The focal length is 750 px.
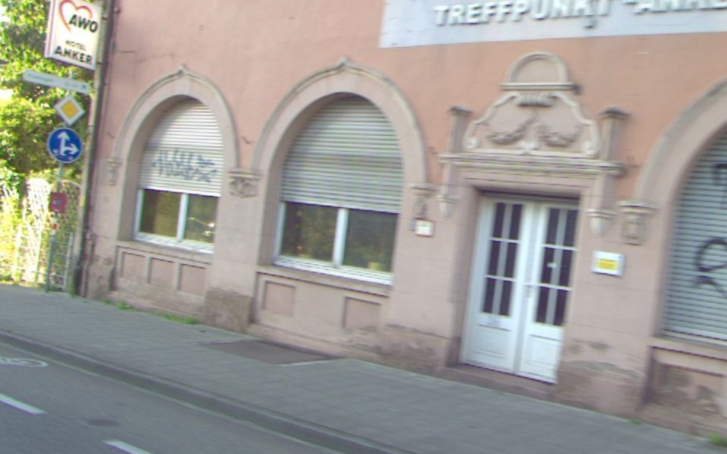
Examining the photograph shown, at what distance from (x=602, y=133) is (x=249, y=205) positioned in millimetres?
5811

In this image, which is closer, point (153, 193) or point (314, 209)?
point (314, 209)

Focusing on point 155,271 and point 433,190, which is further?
point 155,271

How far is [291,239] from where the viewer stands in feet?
38.8

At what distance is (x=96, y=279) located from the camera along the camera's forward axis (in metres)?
14.4

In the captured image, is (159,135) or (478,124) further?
(159,135)

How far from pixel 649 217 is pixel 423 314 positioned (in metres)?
3.18

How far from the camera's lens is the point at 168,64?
44.6 feet

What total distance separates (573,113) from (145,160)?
8.48 meters

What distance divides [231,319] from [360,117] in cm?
358

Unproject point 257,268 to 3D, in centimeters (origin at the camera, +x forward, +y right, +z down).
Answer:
(1167, -153, 60)

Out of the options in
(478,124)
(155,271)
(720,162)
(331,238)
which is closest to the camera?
(720,162)

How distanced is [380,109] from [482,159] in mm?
1906

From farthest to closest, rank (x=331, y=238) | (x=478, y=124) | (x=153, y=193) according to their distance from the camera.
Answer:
1. (x=153, y=193)
2. (x=331, y=238)
3. (x=478, y=124)

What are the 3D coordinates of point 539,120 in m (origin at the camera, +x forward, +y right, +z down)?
(8.59, 2.04, -1.20)

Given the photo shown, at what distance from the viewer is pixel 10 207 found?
668 inches

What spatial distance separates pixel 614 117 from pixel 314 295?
4971 millimetres

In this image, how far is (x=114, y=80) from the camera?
14.6 meters

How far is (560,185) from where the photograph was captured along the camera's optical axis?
27.2ft

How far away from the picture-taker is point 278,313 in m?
11.3

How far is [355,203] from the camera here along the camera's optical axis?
10842 mm

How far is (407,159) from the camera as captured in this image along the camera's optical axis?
388 inches

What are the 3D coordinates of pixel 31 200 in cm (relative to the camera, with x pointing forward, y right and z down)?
(1871, -735, -54)
